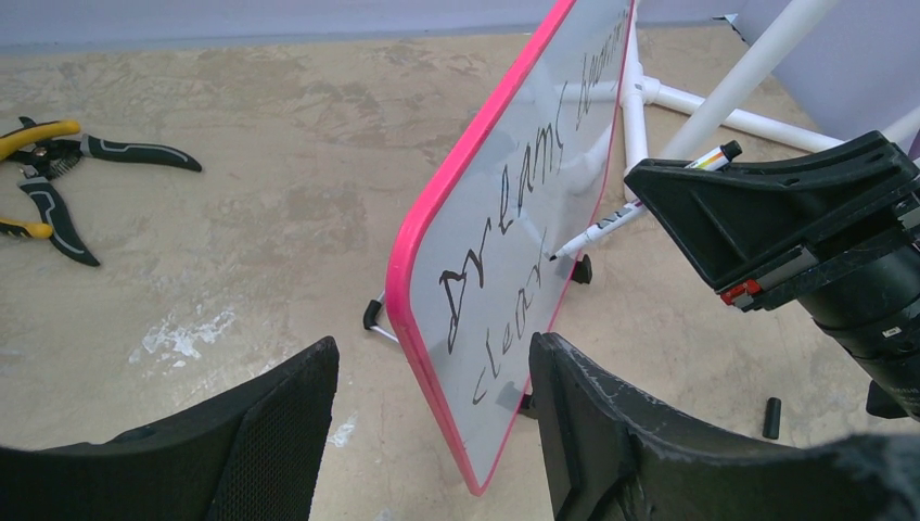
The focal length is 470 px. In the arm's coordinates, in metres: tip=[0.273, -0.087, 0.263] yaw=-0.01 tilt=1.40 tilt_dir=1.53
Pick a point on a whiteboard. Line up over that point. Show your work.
Whiteboard: pixel (509, 200)
Going straight down, the gripper lands at: (432, 367)
Offset right in the picture ≈ 0.029 m
Offset up in the picture ≈ 0.072 m
Picture right, in the arm's axes = (cos(yaw), sin(yaw)) = (cos(-0.01), sin(-0.01)) = (1.000, -0.010)
Picture up, in the arm's axes = (-sin(yaw), cos(yaw)) = (0.010, 1.000)
Move = offset right · picture right + offset up · picture up = 0.029 · (1.000, -0.010) + 0.072 · (0.010, 1.000) = (0.030, 0.072) m
New position = tip + move = (0.273, -0.087) + (0.030, 0.072) = (0.303, -0.015) m
Distance to move = √(0.030² + 0.072²) = 0.078 m
Lined up to begin with (within 0.02 m)? 0.078 ≥ 0.02, so no
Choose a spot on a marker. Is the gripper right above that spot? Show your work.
Marker: pixel (719, 156)
Going straight down, the gripper lands at: (432, 367)
Offset right in the picture ≈ 0.151 m
Offset up in the picture ≈ 0.125 m
Picture right, in the arm's axes = (cos(yaw), sin(yaw)) = (cos(-0.01), sin(-0.01)) = (1.000, -0.010)
Picture up, in the arm's axes = (-sin(yaw), cos(yaw)) = (0.010, 1.000)
Move = offset right · picture right + offset up · picture up = 0.151 · (1.000, -0.010) + 0.125 · (0.010, 1.000) = (0.152, 0.123) m
New position = tip + move = (0.273, -0.087) + (0.152, 0.123) = (0.425, 0.036) m
Distance to move = √(0.152² + 0.123²) = 0.196 m
Lined up (within 0.02 m)? 0.196 ≥ 0.02, so no
